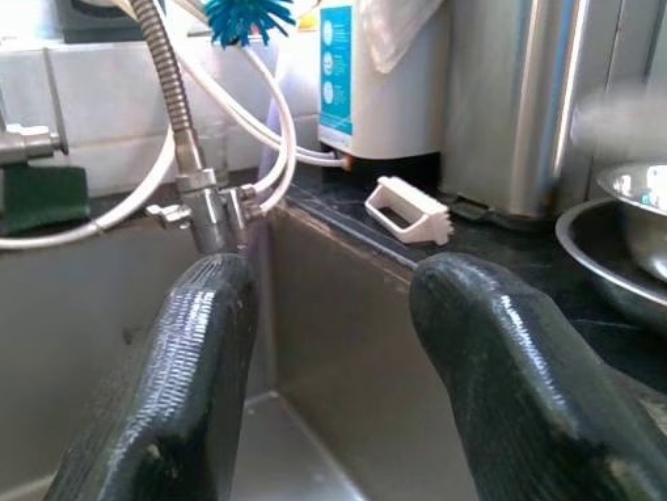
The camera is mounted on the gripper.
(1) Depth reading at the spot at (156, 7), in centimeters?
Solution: 28.5
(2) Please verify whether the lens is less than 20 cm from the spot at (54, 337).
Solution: no
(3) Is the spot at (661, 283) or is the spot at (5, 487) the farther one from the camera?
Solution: spot at (5, 487)
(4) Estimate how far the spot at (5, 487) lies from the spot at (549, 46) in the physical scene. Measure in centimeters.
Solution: 52.6
